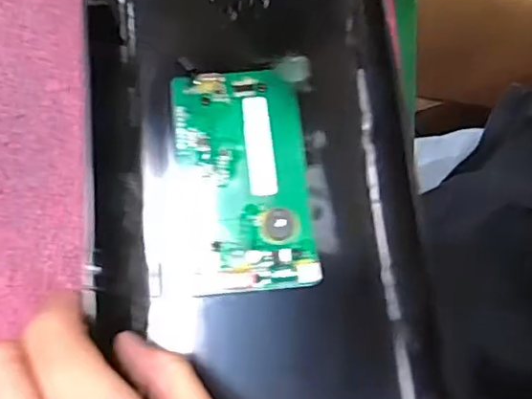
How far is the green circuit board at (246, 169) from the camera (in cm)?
27.6
